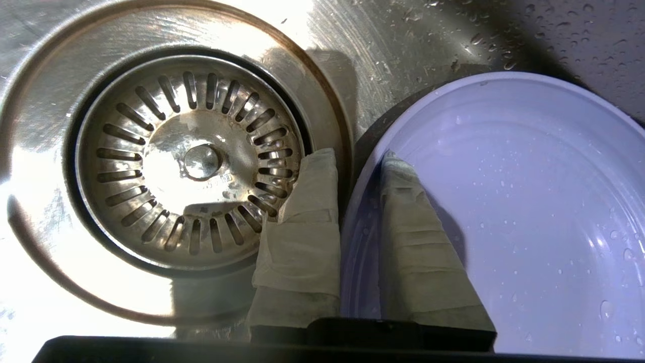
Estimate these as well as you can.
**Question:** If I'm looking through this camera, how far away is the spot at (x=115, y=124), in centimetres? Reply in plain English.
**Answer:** From the lens, the spot at (x=115, y=124) is about 14.0 centimetres away.

